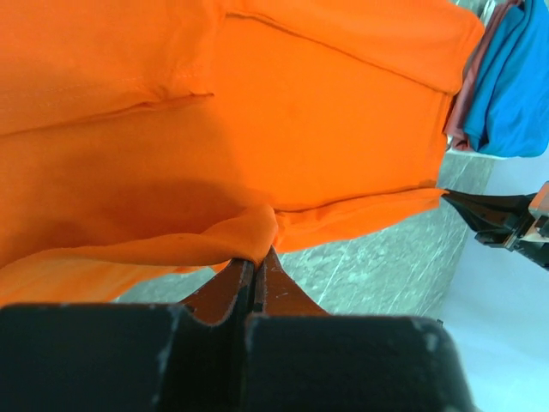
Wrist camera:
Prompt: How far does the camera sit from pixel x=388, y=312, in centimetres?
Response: I'd estimate 59.0 centimetres.

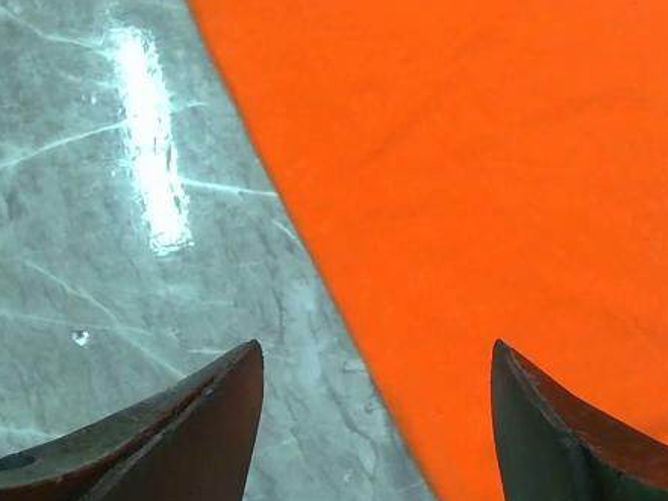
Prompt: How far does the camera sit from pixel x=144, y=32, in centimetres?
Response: I'd estimate 29.8 centimetres.

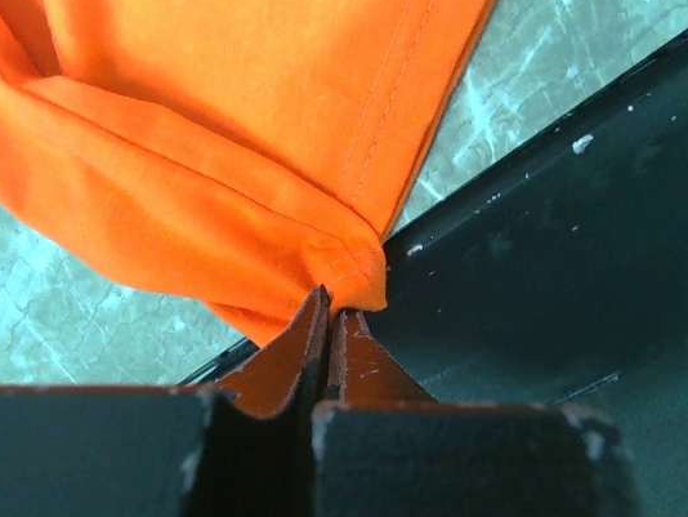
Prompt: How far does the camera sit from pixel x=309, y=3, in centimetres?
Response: I'd estimate 12.8 centimetres.

